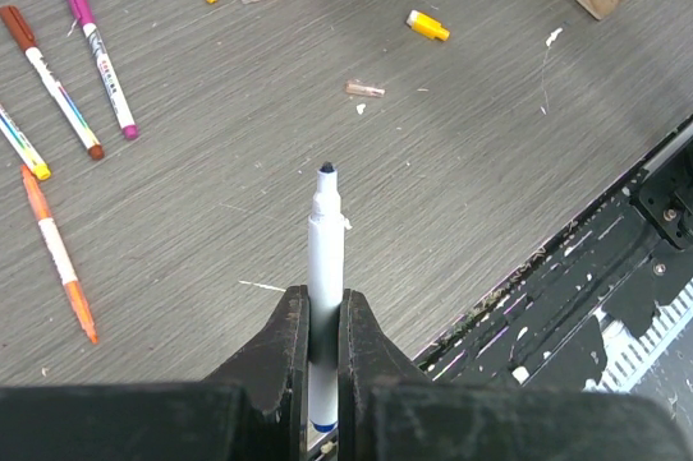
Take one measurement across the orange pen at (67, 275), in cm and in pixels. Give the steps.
True size ≈ 13.6 cm
Edges: (23, 166), (95, 342)
Size in the image = √((95 − 23)² + (342 − 166)²) = 190 px
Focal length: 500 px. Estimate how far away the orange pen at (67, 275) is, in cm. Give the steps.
Depth = focal length × true size ÷ size in the image = 500 × 13.6 ÷ 190 = 35.8 cm
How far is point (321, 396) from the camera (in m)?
0.138
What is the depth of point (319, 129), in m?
0.419
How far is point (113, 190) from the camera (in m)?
0.367
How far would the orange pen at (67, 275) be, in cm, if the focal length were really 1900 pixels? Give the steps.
Depth = focal length × true size ÷ size in the image = 1900 × 13.6 ÷ 190 = 136.0 cm
